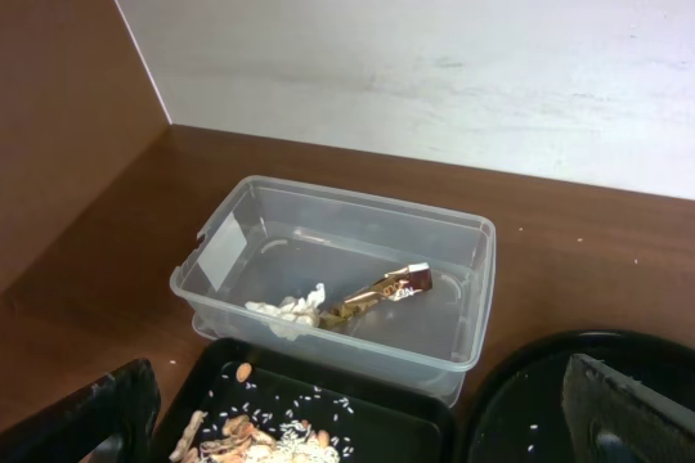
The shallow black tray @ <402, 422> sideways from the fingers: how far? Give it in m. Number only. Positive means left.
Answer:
-0.039
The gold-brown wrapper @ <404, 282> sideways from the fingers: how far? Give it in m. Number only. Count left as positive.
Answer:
-0.049
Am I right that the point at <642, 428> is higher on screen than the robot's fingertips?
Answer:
no
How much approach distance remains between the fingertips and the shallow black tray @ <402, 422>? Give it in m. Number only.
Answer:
0.224
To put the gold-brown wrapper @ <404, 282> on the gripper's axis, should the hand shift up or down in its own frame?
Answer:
down
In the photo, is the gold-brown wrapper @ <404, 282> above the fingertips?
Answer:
yes
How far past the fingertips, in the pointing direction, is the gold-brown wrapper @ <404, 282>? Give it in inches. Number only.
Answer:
13.8
